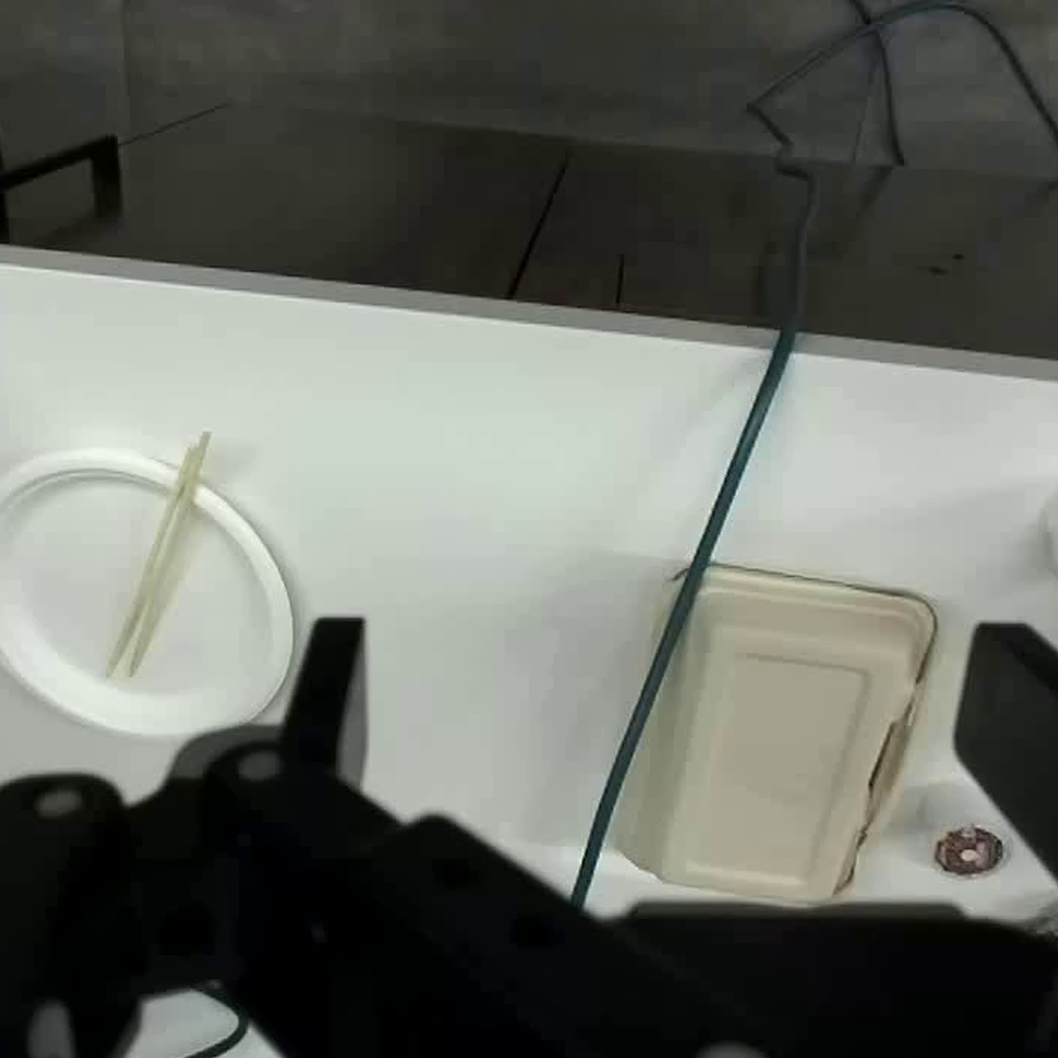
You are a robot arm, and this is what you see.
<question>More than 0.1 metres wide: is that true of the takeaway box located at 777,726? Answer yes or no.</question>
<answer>Yes</answer>
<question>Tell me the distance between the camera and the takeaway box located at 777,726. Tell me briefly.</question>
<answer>Somewhere near 0.623 metres.</answer>
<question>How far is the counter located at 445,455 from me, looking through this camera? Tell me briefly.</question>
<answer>Maybe 0.657 metres.</answer>
